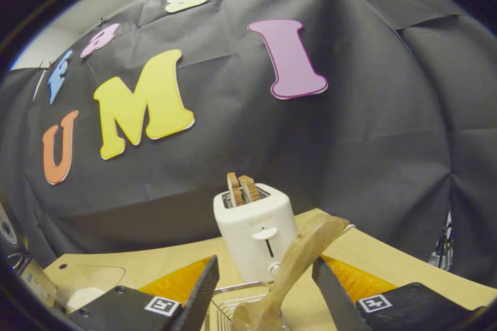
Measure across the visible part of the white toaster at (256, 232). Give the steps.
Actual span ≈ 10.9 cm
Opposite edges: (225, 242), (295, 222)
Span in the image = sqrt((295 - 225)^2 + (242 - 222)^2) = 73 px
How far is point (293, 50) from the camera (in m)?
0.402
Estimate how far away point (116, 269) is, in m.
0.407
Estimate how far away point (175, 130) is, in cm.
45.8
